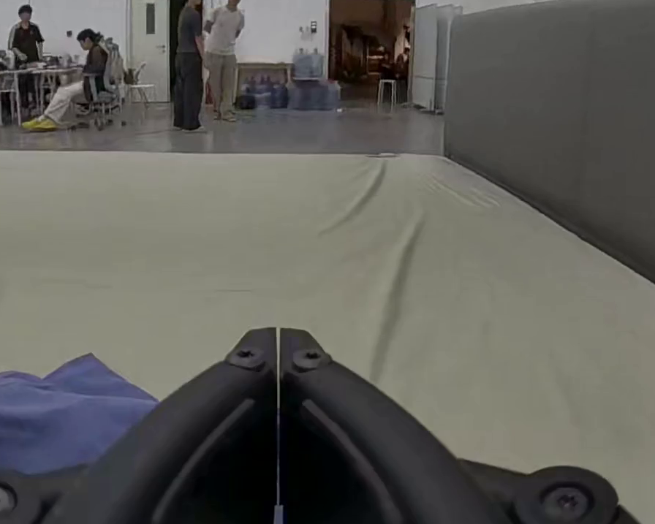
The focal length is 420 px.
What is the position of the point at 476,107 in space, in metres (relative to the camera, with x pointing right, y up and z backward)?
(0.470, 0.448, -1.171)

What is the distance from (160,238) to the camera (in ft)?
2.420

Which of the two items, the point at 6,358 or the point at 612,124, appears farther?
the point at 612,124

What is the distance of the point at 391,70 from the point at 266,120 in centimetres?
333.1

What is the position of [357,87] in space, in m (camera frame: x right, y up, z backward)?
(0.627, 3.253, -7.344)

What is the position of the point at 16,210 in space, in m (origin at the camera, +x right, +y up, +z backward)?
(-0.710, 0.078, -0.774)

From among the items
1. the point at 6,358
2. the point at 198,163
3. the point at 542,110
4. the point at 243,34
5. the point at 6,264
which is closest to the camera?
the point at 6,358

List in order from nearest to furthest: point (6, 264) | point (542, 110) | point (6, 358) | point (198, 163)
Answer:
1. point (6, 358)
2. point (6, 264)
3. point (542, 110)
4. point (198, 163)

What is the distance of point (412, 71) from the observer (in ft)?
22.079

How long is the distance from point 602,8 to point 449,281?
61.2cm

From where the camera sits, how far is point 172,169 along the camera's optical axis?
3.788ft

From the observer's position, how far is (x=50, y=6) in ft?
16.785

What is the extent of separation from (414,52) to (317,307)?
7190 mm

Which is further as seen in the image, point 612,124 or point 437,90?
point 437,90

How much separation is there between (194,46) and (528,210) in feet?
13.333

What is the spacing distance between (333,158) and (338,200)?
41.9 cm

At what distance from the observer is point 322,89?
19.603ft

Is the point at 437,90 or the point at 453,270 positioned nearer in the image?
the point at 453,270

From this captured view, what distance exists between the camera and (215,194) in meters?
0.981

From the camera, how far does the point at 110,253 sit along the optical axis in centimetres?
66.8

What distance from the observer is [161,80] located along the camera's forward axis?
6.184 meters

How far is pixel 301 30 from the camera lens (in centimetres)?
619.8

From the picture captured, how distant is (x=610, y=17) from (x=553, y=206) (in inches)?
17.12
